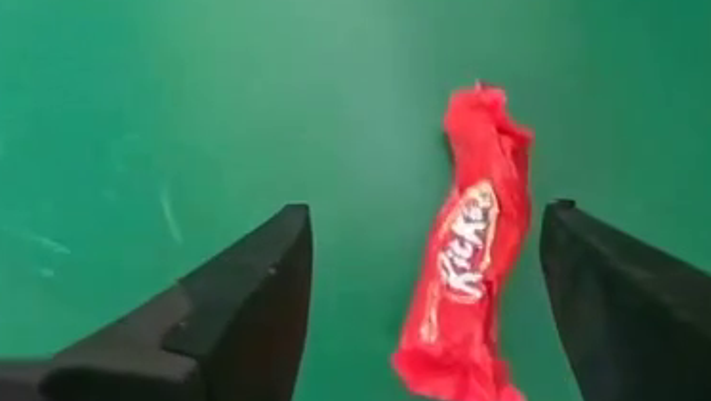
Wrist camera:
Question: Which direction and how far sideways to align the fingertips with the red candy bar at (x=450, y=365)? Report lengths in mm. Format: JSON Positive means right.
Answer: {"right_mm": 11}

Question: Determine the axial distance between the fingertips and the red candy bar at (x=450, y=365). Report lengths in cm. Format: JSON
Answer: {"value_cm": 4.0}

